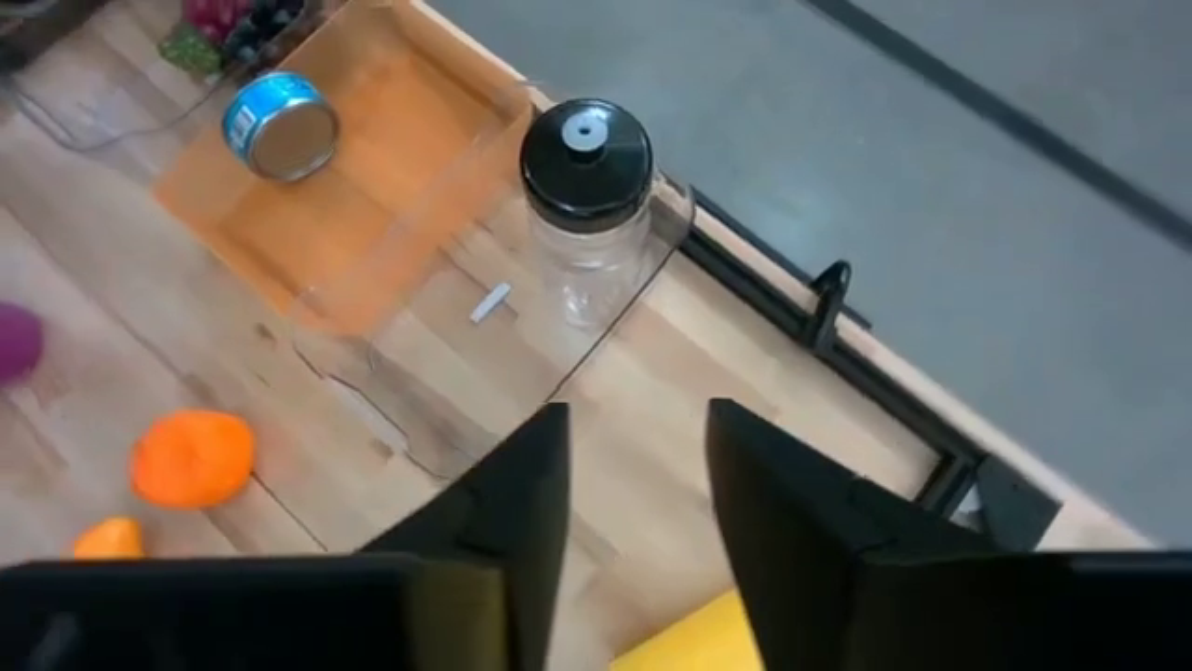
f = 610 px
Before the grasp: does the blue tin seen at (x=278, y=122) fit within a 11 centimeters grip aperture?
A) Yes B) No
A
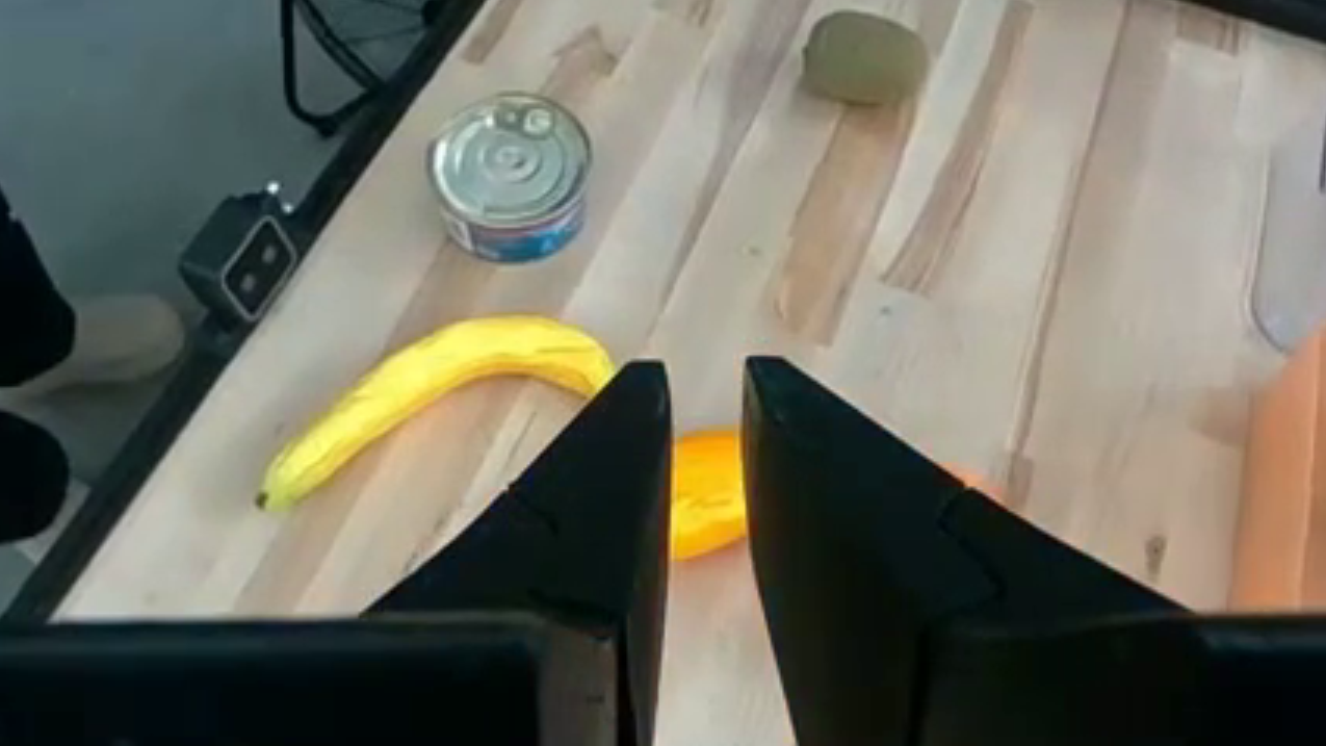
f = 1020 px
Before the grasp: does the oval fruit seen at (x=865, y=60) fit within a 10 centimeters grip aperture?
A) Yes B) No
A
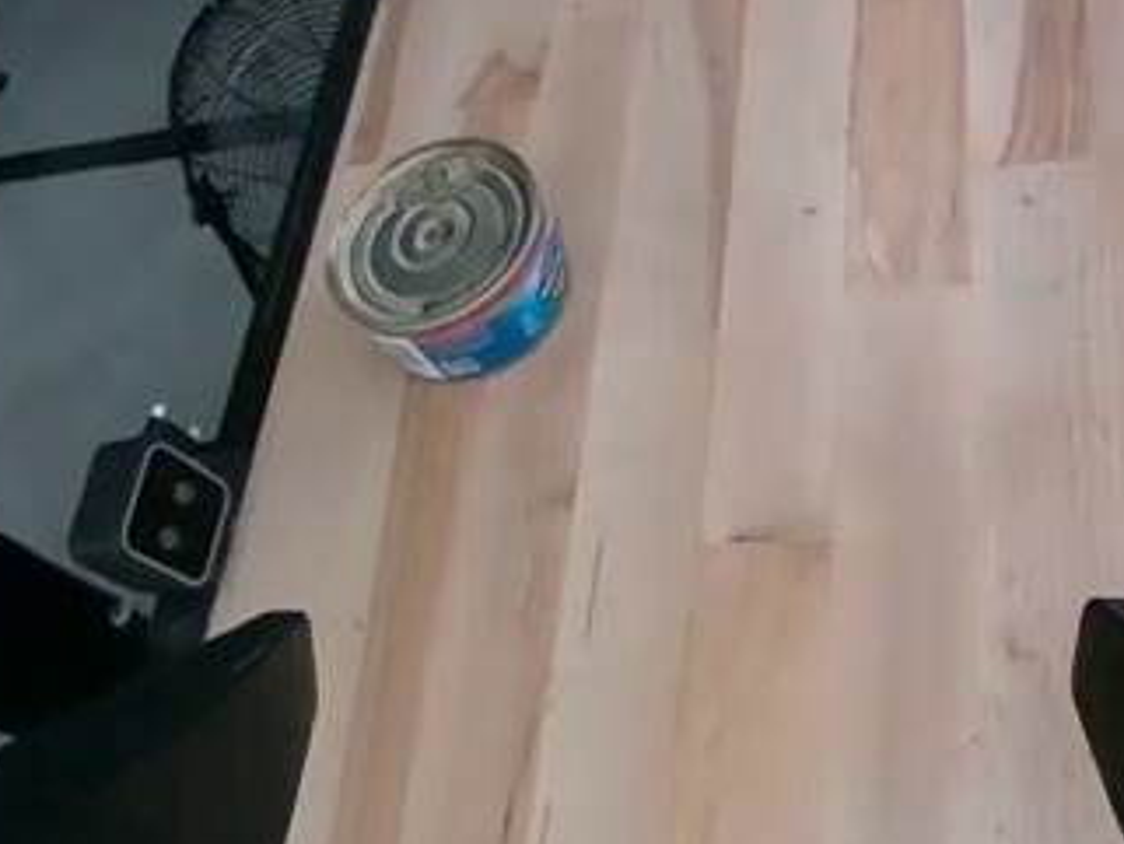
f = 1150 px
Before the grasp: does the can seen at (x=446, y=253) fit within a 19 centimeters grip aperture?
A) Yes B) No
A
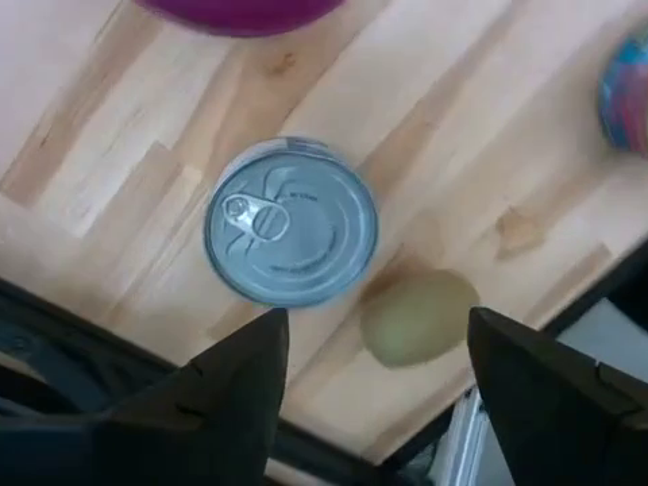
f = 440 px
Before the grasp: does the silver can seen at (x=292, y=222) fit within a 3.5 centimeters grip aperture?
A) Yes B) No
B
